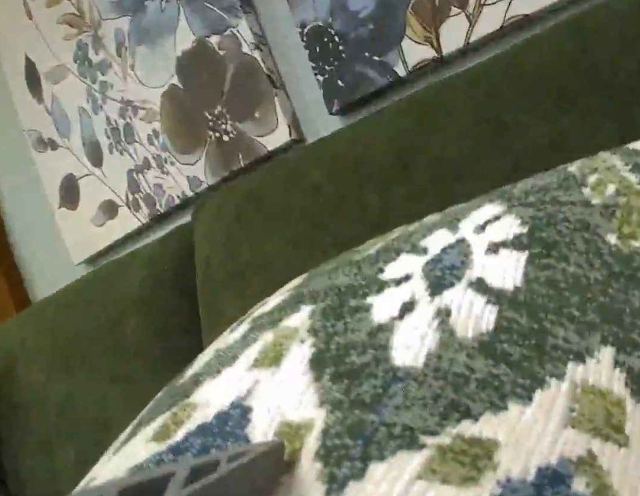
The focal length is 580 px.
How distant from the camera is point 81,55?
148.8cm

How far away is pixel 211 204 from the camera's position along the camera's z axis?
0.898 m

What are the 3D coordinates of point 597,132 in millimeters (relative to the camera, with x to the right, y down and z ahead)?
(255, -116, 511)

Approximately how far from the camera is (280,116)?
1200mm

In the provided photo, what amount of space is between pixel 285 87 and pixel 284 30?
4.26 inches

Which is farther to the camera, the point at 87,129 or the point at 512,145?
the point at 87,129

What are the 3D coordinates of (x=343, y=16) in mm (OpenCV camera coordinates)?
(31, -424, 1083)

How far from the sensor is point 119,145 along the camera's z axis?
1467 millimetres

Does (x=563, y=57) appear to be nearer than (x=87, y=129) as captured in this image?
Yes

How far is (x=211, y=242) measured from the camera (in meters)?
0.869

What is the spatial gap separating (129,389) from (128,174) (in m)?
0.687

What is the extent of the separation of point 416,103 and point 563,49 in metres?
0.184

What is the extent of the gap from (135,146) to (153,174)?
0.083 m

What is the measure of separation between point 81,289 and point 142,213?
0.408 meters

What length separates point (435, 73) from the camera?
101.4cm

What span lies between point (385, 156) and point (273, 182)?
0.184 m

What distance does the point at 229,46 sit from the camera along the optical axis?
1237mm

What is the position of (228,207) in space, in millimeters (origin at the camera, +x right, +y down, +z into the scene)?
(-130, -57, 857)

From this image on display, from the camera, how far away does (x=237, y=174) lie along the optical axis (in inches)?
50.64

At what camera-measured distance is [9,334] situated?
1.231m

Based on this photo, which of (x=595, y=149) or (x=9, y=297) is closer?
(x=595, y=149)

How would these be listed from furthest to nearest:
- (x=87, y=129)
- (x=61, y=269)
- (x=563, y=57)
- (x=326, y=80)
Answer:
(x=61, y=269) > (x=87, y=129) > (x=326, y=80) > (x=563, y=57)

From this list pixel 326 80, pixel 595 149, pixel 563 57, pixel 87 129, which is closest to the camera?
pixel 595 149
